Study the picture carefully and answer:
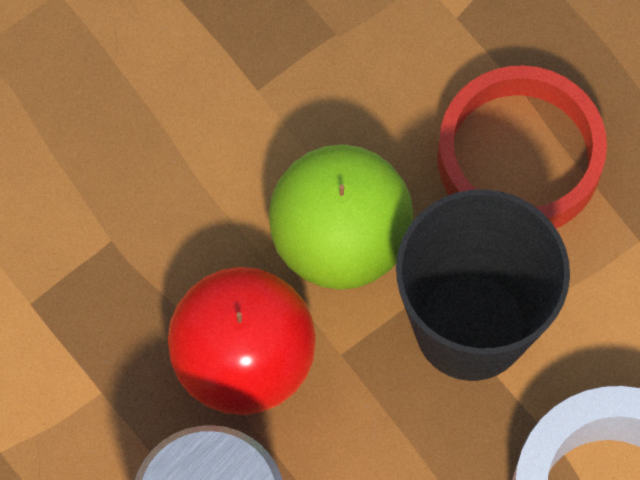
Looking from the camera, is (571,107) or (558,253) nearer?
(558,253)

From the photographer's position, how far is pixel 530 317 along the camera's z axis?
1.22 metres

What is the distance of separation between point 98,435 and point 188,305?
95 millimetres

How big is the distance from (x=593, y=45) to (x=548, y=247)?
0.17 m

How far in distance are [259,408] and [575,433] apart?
163 mm

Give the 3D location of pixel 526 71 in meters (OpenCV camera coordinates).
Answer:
(0.114, -0.093, 1.268)

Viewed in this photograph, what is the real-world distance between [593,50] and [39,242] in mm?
329

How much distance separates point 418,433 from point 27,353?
215mm

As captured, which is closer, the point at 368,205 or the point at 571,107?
the point at 368,205

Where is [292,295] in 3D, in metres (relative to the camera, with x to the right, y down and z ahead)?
(-0.014, 0.029, 1.190)

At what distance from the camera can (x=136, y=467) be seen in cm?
121.7

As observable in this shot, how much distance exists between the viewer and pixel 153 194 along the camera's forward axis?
1.27 m

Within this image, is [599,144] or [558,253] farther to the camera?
[599,144]

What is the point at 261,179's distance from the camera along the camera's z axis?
1.27 m

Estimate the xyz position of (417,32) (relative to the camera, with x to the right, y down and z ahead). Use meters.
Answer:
(0.055, -0.118, 1.302)

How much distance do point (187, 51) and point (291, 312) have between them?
0.20 m

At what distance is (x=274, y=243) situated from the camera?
4.015 ft

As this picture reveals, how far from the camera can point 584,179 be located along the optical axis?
4.089ft

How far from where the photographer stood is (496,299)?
1.25m

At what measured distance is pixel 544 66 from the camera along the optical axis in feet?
4.25

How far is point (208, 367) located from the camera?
3.843 feet
